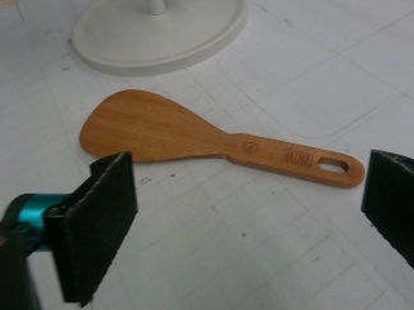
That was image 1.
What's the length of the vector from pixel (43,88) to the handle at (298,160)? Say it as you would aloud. twenty-seven centimetres
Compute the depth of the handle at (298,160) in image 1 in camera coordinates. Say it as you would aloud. nineteen centimetres
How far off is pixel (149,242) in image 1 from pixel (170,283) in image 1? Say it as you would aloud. three centimetres
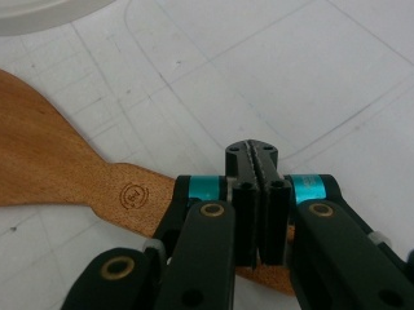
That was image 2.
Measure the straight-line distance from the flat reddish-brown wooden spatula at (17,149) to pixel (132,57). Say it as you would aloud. seven centimetres
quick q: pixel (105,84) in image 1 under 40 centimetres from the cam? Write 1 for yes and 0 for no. 1
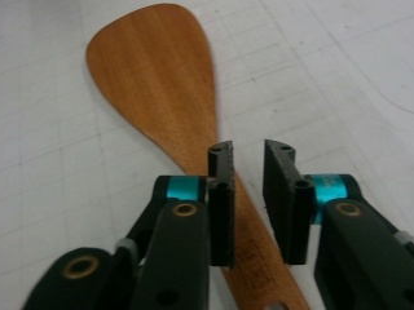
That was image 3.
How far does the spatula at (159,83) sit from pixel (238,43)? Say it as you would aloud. six centimetres
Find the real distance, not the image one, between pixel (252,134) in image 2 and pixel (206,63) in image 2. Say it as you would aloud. five centimetres
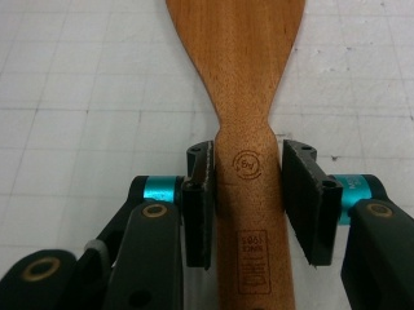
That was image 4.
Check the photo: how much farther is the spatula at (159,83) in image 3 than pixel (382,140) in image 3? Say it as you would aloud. three centimetres
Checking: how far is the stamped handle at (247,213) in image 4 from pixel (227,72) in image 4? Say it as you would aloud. six centimetres
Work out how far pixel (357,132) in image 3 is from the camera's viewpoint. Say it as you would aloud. fourteen centimetres
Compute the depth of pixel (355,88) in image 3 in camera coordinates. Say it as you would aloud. fifteen centimetres
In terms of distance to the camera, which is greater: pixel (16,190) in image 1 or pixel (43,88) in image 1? pixel (43,88) in image 1
